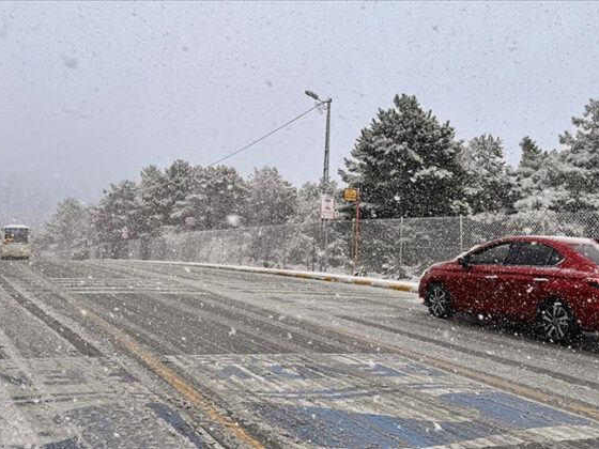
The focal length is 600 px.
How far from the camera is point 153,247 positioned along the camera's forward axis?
50.2 m

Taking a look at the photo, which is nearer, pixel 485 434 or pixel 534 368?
pixel 485 434

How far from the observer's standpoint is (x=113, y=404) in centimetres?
429

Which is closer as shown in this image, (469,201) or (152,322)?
(152,322)

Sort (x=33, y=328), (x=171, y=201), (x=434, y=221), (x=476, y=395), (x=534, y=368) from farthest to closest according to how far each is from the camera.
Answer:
(x=171, y=201) → (x=434, y=221) → (x=33, y=328) → (x=534, y=368) → (x=476, y=395)

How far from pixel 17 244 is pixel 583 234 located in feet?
131

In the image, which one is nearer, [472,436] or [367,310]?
[472,436]

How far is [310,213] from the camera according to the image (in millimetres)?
68284

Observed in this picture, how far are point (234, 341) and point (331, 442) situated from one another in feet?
11.5

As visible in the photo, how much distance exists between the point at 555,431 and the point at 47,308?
311 inches

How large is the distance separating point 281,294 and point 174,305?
3283mm

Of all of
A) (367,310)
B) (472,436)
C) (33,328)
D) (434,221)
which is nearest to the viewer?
(472,436)

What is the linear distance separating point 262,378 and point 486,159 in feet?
168

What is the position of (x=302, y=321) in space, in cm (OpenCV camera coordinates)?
(4, 142, 879)

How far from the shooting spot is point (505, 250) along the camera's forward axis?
9.01m

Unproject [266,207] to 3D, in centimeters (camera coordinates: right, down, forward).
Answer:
(-370, -190, 6863)

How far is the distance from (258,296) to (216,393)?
7.82 meters

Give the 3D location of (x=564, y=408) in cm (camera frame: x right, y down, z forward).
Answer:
(199, 139, 440)

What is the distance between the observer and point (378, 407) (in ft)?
14.1

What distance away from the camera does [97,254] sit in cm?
7774

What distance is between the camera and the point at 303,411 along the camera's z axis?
4.21 meters

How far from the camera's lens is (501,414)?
13.8 ft

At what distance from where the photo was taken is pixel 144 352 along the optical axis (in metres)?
6.16
